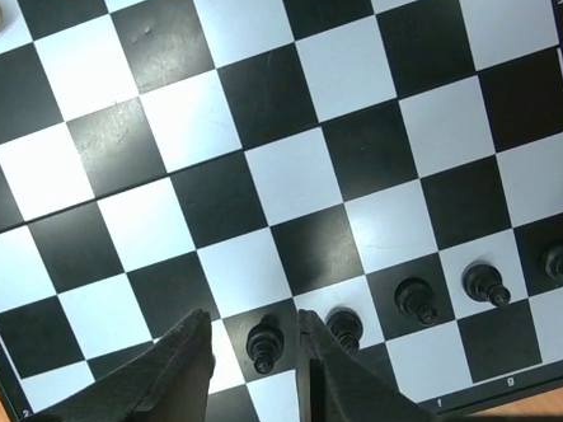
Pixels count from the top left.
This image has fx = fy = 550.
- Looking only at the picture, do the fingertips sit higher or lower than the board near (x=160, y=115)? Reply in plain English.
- The fingertips are lower in the picture.
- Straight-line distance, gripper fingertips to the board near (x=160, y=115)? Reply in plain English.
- Straight-line range from the fingertips to the board near (x=160, y=115): 0.104 m.
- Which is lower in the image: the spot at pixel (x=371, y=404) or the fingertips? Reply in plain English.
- In the image, the spot at pixel (x=371, y=404) appears lower than the fingertips.
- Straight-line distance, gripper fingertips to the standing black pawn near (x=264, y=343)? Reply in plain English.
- Straight-line range from the fingertips to the standing black pawn near (x=264, y=343): 0.079 m.
